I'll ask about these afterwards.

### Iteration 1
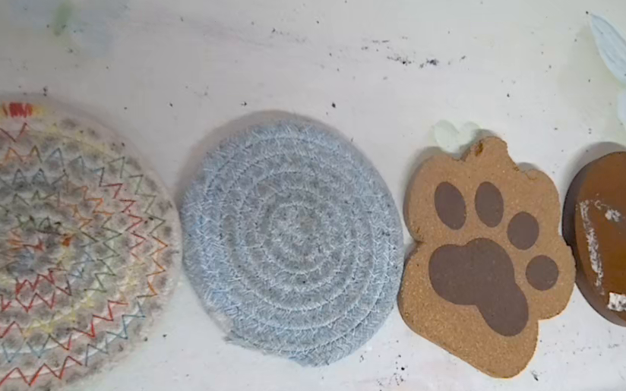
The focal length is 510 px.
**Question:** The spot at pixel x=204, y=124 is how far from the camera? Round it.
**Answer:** Roughly 25 cm

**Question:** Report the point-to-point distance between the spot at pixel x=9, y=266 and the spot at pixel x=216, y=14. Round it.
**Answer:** Roughly 14 cm


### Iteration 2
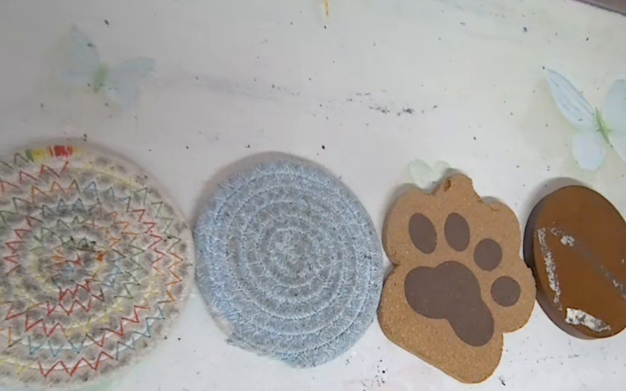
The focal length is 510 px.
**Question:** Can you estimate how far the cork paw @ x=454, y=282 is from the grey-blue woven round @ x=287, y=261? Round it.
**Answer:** Roughly 11 cm

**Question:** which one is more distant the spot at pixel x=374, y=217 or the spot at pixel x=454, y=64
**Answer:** The spot at pixel x=454, y=64

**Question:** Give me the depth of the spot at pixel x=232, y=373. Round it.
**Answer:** Roughly 26 cm


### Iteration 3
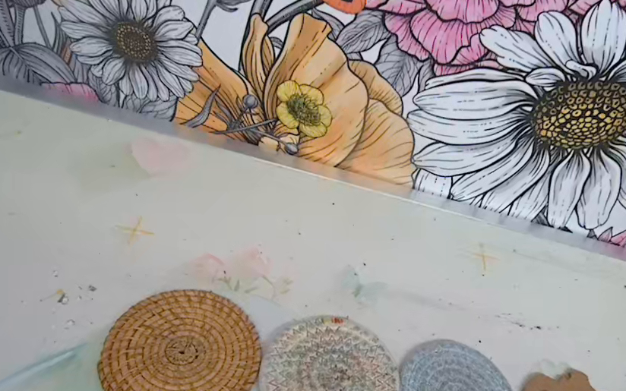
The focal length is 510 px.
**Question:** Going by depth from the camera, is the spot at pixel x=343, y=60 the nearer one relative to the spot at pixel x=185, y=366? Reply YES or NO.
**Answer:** NO

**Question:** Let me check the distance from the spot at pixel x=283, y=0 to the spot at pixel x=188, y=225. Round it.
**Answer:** Roughly 21 cm


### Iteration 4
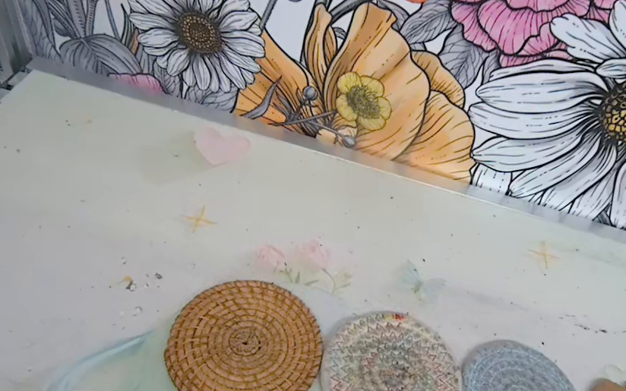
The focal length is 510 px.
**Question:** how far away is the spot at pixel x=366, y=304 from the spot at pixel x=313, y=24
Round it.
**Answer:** Roughly 25 cm

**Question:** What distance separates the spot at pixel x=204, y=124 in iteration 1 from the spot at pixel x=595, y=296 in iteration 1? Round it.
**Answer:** Roughly 24 cm

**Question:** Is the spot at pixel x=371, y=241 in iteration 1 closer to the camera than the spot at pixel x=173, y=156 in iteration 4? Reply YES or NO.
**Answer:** YES

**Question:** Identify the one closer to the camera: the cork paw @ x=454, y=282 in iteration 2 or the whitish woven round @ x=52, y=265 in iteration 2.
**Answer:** The whitish woven round

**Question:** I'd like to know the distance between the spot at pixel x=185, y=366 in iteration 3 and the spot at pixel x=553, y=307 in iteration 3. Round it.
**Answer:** Roughly 35 cm

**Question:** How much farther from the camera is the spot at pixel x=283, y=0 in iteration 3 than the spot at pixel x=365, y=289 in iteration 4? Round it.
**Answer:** 7 cm

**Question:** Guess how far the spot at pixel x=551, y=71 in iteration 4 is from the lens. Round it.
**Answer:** Roughly 47 cm

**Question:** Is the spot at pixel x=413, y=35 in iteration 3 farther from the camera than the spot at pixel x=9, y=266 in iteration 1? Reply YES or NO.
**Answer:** YES

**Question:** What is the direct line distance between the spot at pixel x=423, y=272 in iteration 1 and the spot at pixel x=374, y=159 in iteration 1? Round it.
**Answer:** Roughly 6 cm

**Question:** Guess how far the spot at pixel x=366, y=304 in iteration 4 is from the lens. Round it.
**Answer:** Roughly 42 cm

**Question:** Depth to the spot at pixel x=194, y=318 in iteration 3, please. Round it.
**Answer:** Roughly 41 cm

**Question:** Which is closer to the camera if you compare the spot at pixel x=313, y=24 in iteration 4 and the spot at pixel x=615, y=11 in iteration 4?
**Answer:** The spot at pixel x=615, y=11 in iteration 4

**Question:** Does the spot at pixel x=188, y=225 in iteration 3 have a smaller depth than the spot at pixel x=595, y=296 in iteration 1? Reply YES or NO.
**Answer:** NO

